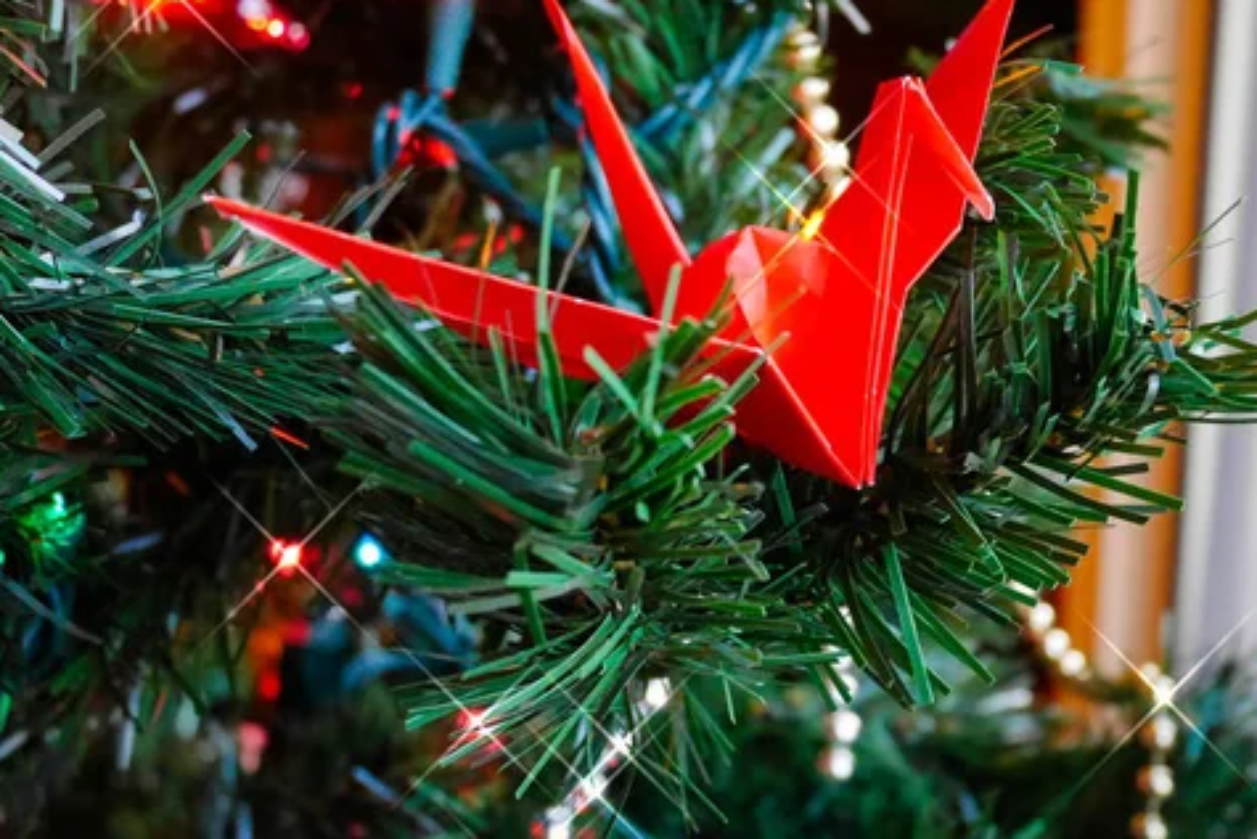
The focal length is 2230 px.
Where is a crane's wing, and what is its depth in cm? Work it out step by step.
Location: (482, 297)
Opposite edges: (213, 202), (731, 377)
Apparent size = √((731 - 213)² + (377 - 202)²) = 547 px
True size ≈ 8.6 cm
Distance = focal length × true size / apparent size = 2230 × 8.6 / 547 = 35.1 cm
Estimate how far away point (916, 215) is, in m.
0.36
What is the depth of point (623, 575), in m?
0.36
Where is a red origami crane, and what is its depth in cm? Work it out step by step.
Location: (760, 273)
Opposite edges: (220, 210), (991, 210)
Apparent size = 991 - 220 = 771 px
True size ≈ 12.6 cm
Distance = focal length × true size / apparent size = 2230 × 12.6 / 771 = 36.4 cm
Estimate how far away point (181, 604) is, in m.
0.48
